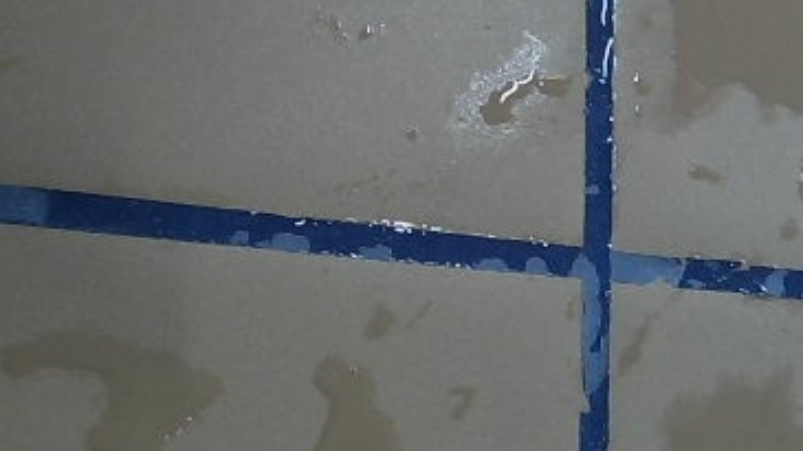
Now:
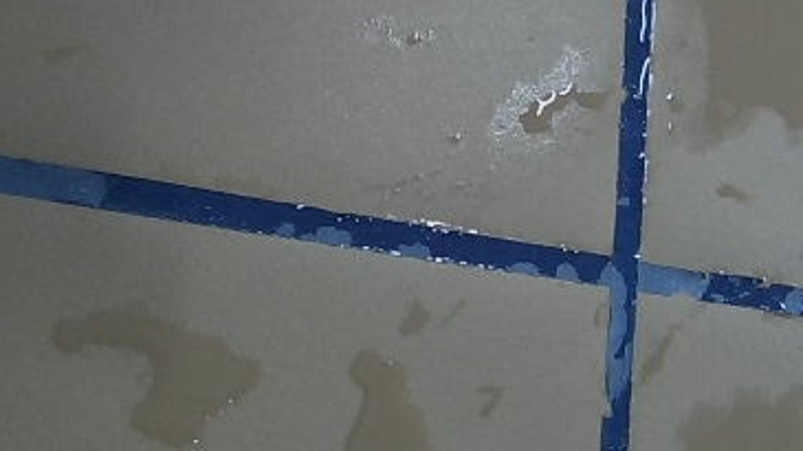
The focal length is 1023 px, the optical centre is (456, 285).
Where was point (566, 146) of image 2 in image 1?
[530, 135]
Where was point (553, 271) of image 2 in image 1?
[522, 266]
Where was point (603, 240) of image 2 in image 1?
[573, 231]
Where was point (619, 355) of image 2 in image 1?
[595, 348]
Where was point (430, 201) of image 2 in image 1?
[390, 200]
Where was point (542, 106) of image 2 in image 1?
[503, 96]
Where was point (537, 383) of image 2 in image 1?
[511, 382]
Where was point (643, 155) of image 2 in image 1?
[611, 140]
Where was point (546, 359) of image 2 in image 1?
[519, 357]
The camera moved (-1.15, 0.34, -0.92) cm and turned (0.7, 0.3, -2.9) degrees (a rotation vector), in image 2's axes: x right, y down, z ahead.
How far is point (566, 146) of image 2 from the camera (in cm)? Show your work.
Same point in image 1: (530, 135)
Lens distortion: small
With the camera's turn undone = (530, 135) rotated by (-0.7, -0.3, 2.9) degrees = (532, 152)
Disparity in x = 532 - 566 = -34 px
Pixels from centre = 532 - 456 = 76 px
Depth = (focal length * move right - pixels from centre * move ahead) / disparity = (1023 * (-1.15) - 76 * (-0.92)) / (-34) = (-1176.45 - (-69.92)) / (-34) = -1106.53 / (-34) = 32.5 cm
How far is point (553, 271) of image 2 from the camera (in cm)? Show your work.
Same point in image 1: (522, 266)
Lens distortion: small
With the camera's turn undone = (522, 266) rotated by (-0.7, -0.3, 2.9) degrees = (517, 282)
Disparity in x = 517 - 553 = -36 px
Pixels from centre = 517 - 456 = 61 px
Depth = (focal length * move right - pixels from centre * move ahead) / disparity = (1023 * (-1.15) - 61 * (-0.92)) / (-36) = (-1176.45 - (-56.12)) / (-36) = -1120.33 / (-36) = 31.1 cm
